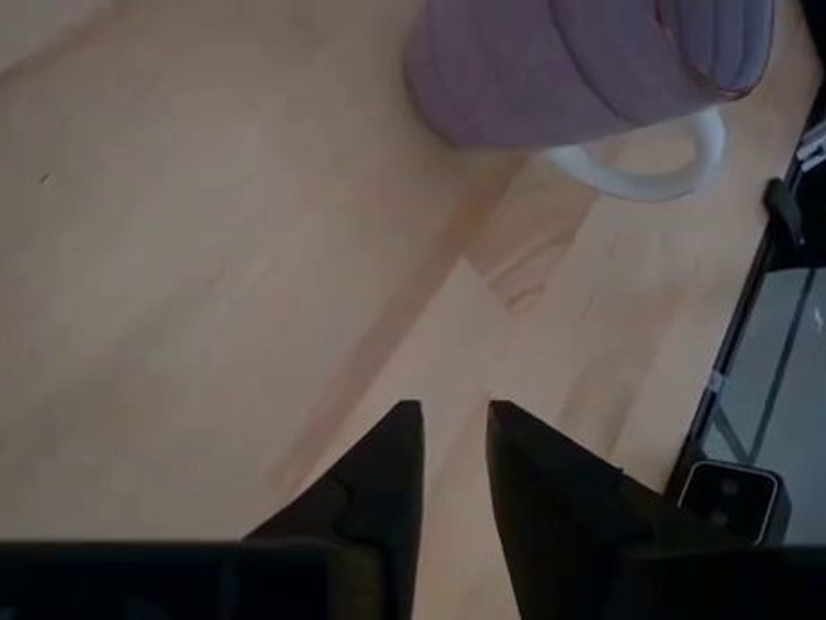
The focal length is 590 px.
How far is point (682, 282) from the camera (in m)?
0.360
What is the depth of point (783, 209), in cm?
44.1
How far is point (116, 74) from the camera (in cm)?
16.7
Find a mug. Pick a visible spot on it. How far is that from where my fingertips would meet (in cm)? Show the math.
Where the fingertips would meet: at (460, 432), depth ≈ 11.0 cm
Mug: at (583, 63), depth ≈ 18.3 cm
Ahead = object depth - fingertip depth = 18.3 - 11.0 = 7.3 cm
Right of the fingertips ≈ 4.6 cm
Down from the fingertips ≈ -10.3 cm
Total distance = sqrt(ahead^2 + right^2 + down^2) = sqrt(7.3^2 + 4.6^2 + (-10.3)^2) = 13.4 cm
